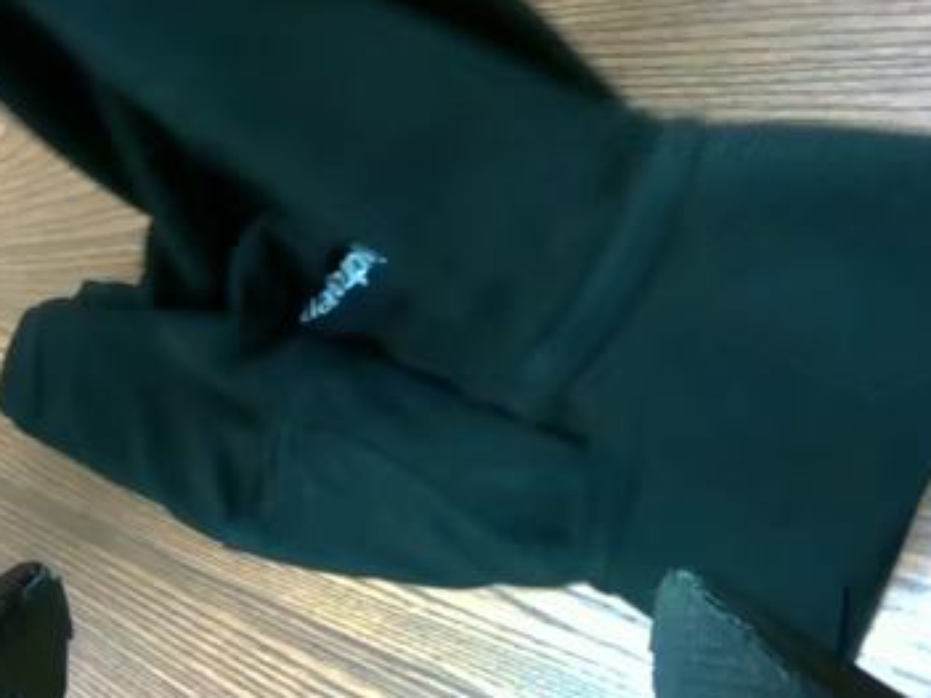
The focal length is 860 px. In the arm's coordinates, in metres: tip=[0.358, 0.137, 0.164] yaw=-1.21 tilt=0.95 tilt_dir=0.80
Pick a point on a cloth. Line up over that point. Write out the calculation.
Cloth: at (635, 370)
Going straight down, the gripper lands at: (694, 640)
Gap right in the picture ≈ -0.005 m
Gap up in the picture ≈ 0.076 m
Picture right, in the arm's axes = (cos(yaw), sin(yaw)) = (cos(-1.21), sin(-1.21)) = (0.353, -0.936)
Picture up, in the arm's axes = (-sin(yaw), cos(yaw)) = (0.936, 0.353)
Move = gap right × picture right + gap up × picture up = -0.005 × (0.353, -0.936) + 0.076 × (0.936, 0.353) = (0.069, 0.032) m
Target = tip + move = (0.358, 0.137) + (0.069, 0.032) = (0.427, 0.169) m
Length of the move = √(0.069² + 0.032²) = 0.076 m
Lined up before the move (within 0.02 m)? 0.076 ≥ 0.02, so no
